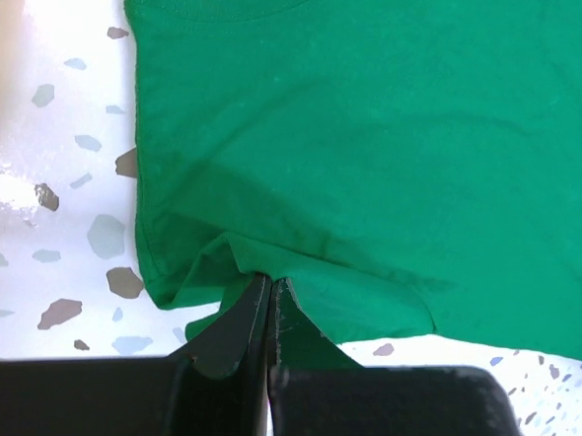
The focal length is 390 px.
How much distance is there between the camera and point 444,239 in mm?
297

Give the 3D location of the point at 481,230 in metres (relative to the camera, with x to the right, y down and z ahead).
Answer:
(0.157, 0.010, 0.313)

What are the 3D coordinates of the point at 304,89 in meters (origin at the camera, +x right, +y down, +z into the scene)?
(0.008, -0.074, 0.221)

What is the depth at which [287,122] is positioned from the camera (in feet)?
0.729

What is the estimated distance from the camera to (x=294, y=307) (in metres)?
0.106

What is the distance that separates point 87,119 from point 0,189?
0.049 meters

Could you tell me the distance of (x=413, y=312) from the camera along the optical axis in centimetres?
29.9

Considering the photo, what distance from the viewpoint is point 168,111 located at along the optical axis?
192 millimetres

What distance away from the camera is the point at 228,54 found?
196mm

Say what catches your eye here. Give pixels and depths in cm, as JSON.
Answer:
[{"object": "green t-shirt", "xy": [366, 125], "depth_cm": 24.6}]

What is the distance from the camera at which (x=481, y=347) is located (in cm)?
35.7

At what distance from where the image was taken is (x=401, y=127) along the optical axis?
10.13 inches

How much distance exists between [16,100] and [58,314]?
0.105 metres

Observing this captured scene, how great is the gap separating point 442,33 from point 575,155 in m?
0.189

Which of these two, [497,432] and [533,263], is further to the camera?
[533,263]

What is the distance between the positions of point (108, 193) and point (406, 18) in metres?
0.201

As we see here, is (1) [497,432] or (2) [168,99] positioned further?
(2) [168,99]

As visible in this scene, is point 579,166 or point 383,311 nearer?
point 383,311
